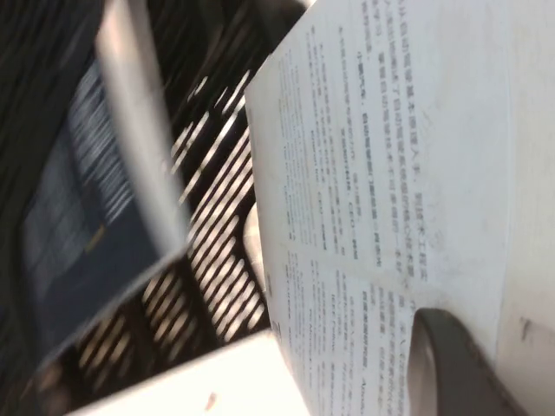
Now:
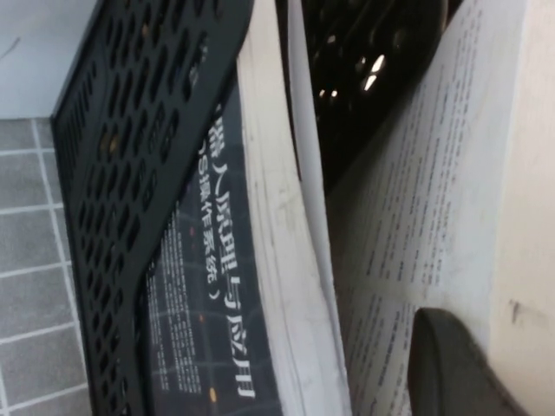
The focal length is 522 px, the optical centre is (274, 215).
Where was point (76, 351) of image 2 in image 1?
out of view
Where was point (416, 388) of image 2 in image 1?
on the gripper
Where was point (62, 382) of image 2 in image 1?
out of view
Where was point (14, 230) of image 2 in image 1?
out of view
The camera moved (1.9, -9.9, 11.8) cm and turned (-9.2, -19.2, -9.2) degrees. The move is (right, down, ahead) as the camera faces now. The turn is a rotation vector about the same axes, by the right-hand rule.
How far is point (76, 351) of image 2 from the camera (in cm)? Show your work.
In image 1: out of view, so can't triangulate
Estimated depth ≈ 36.3 cm
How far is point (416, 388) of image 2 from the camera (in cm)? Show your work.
In image 1: it moves with the camera, so can't triangulate
Estimated depth ≈ 10.6 cm
